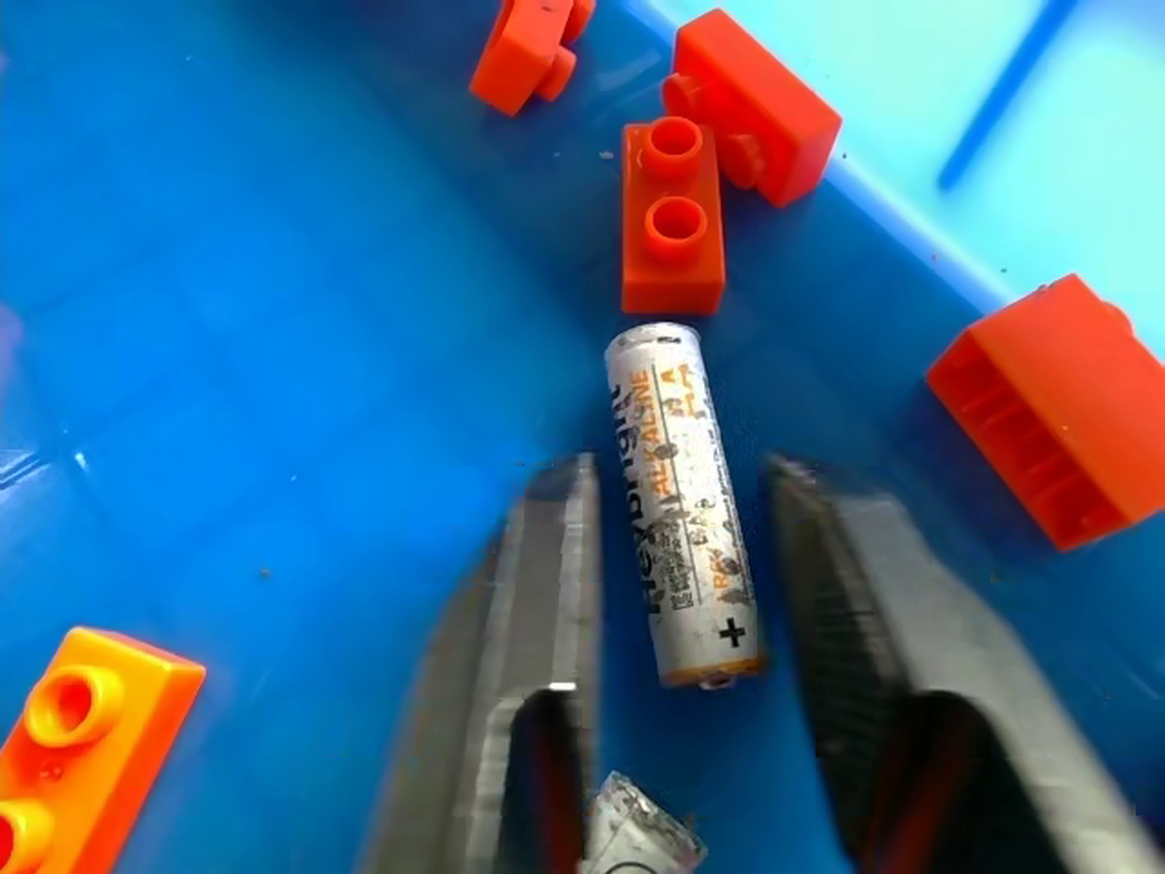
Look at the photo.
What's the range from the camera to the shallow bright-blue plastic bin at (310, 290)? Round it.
0.12 m

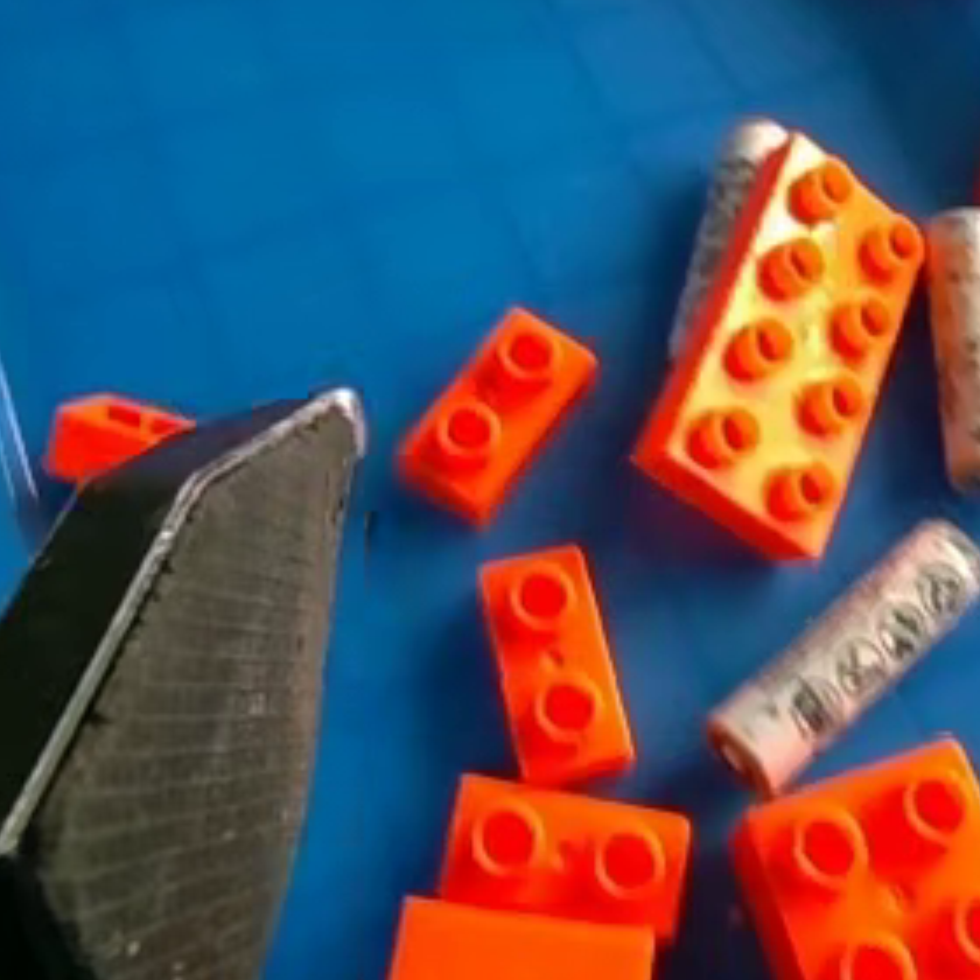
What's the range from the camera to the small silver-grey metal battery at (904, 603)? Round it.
0.19 m

